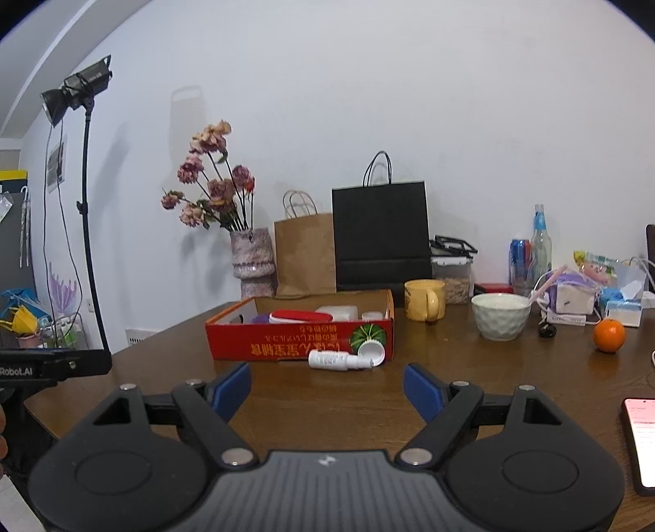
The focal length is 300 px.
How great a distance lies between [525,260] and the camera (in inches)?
27.95

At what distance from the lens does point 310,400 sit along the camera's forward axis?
1.236 feet

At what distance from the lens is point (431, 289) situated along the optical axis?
630 mm

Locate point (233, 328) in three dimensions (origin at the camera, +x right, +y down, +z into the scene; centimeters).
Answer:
(-16.3, 5.7, 50.1)

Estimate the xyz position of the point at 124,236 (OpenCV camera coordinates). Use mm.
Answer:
(-989, -284, 1212)

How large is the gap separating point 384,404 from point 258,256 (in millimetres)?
661

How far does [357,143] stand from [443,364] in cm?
69.1

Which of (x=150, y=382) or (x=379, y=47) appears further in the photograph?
(x=379, y=47)

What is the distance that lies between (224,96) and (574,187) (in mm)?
1230

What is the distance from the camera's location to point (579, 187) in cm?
64.6

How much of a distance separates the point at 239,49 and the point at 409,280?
1059 millimetres

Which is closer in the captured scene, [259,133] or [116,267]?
[259,133]

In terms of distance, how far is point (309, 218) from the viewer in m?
0.88

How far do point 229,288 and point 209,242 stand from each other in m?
0.19

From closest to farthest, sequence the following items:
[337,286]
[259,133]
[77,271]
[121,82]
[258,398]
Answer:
[258,398] < [337,286] < [259,133] < [121,82] < [77,271]

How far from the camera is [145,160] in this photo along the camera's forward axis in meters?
1.08

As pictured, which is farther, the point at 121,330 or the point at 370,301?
the point at 121,330

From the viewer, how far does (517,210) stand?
735mm

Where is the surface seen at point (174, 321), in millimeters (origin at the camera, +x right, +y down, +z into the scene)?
(-676, 113, 1212)

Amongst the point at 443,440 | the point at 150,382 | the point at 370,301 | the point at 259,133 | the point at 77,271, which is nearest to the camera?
the point at 443,440

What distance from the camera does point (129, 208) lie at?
3.827 ft

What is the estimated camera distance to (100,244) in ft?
4.23

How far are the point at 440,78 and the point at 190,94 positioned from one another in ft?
3.12
